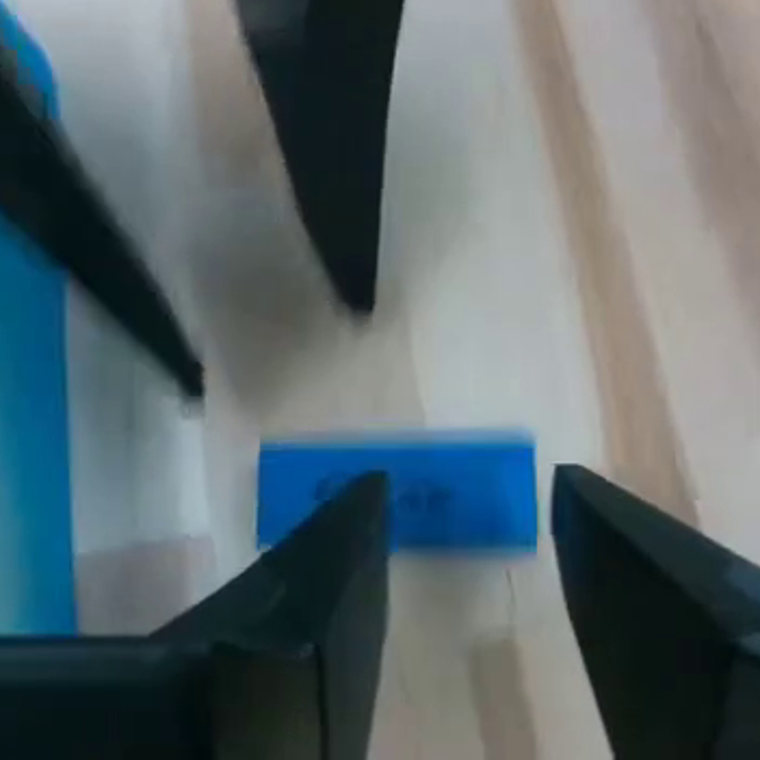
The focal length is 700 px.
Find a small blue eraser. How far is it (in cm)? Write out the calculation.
Position in the image: (464, 475)
Endpoints: (258, 492), (535, 492)
Size in pixels = 535 - 258 = 277 px
Actual size ≈ 5.0 cm
Depth = focal length · actual size / size in pixels = 700 · 5.0 / 277 = 12.6 cm
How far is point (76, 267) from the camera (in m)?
0.098
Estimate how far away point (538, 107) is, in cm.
14.5
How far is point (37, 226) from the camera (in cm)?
9.3
